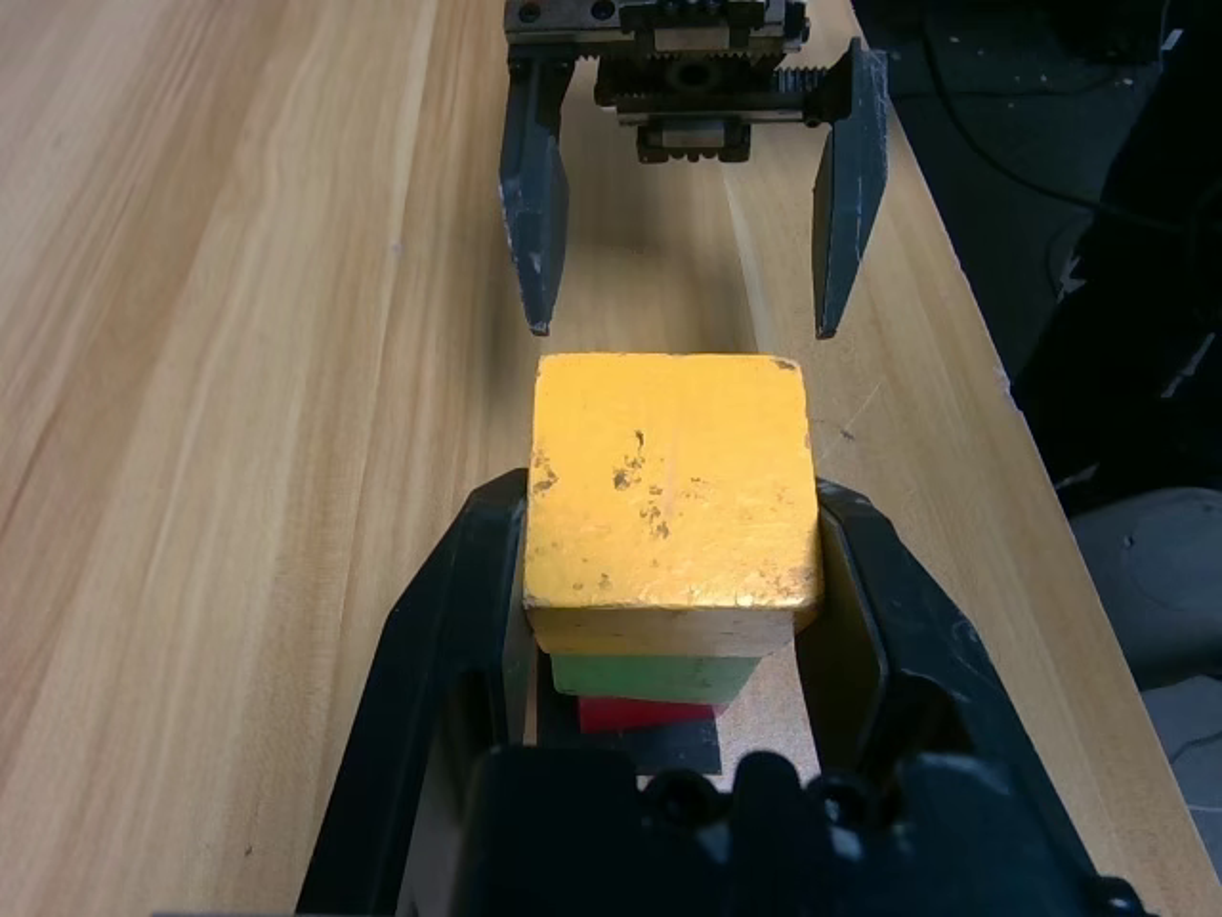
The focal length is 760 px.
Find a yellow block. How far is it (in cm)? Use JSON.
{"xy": [673, 516], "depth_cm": 10.3}
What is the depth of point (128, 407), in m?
0.26
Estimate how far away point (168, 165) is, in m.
0.33
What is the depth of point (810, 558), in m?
0.10
